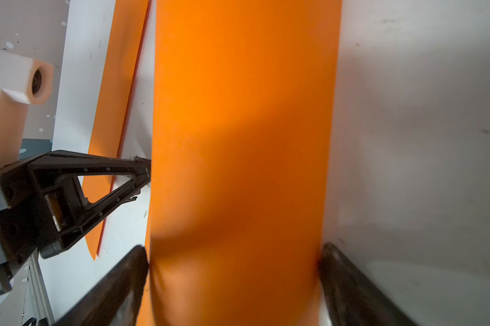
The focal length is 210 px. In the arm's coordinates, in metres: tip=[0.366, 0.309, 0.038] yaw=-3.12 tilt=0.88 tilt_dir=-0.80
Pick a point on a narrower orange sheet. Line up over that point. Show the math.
Narrower orange sheet: pixel (132, 5)
Going straight down, the gripper lands at: (233, 255)
Gap right in the picture ~ -0.170 m
Gap up in the picture ~ 0.206 m
Picture right, in the arm's axes = (cos(yaw), sin(yaw)) = (cos(-3.12), sin(-3.12)) = (-1.000, -0.022)
Picture up, in the arm's axes = (-sin(yaw), cos(yaw)) = (0.022, -1.000)
Move = gap right * picture right + gap up * picture up = -0.170 * (-1.000, -0.022) + 0.206 * (0.022, -1.000) = (0.175, -0.202) m
Goal = tip + move = (0.366, 0.309) + (0.175, -0.202) = (0.541, 0.107) m
Length of the move = sqrt(0.175**2 + (-0.202)**2) = 0.267 m
Lined up already (within 0.02 m)? 0.267 >= 0.02, so no
